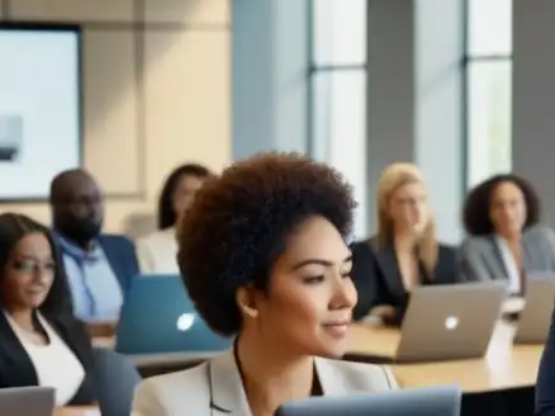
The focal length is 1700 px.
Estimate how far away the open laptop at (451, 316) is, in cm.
562.1
